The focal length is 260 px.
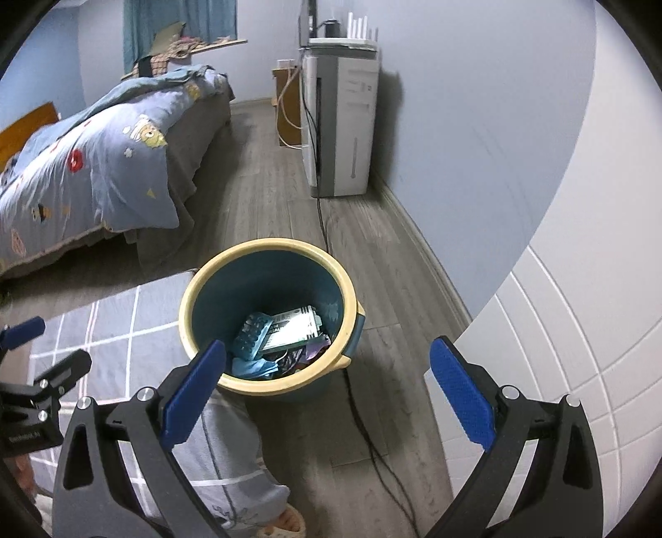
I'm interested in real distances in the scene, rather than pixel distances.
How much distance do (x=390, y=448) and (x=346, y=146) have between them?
939 mm

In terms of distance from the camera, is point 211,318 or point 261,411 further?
point 261,411

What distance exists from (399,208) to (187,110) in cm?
98.8

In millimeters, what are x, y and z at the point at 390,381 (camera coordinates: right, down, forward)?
(141, 247, 523)

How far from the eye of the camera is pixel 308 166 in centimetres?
97.4

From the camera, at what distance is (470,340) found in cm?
35.0

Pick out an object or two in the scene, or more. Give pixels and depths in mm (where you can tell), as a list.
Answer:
- black cable (360, 423)
- white printed packet (292, 329): 474 mm
- white panelled door (559, 373)
- blue blister pack (250, 335): 468 mm

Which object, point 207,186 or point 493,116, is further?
point 207,186

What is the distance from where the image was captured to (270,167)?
121.2cm

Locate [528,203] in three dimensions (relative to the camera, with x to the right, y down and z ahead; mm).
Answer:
(354, -120, 334)

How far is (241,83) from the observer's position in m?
2.26

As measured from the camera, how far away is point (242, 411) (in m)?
0.34

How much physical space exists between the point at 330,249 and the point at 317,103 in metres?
0.50

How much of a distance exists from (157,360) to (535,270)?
0.52 m

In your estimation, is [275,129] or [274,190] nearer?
[274,190]

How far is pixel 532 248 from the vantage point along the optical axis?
0.22 m

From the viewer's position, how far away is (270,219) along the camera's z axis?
909 mm

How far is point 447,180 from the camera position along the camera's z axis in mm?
564
